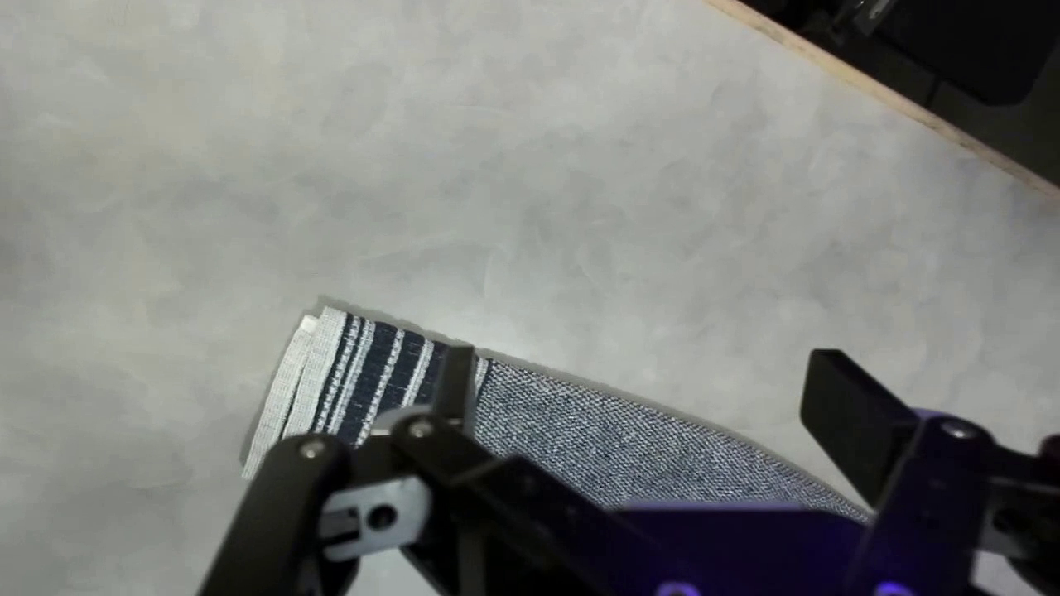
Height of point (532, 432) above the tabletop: 0.7 inches
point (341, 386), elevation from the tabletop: 0.6 inches
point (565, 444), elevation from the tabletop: 0.7 inches
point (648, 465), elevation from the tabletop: 0.6 inches
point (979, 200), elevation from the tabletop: 0.0 inches
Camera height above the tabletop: 15.0 inches
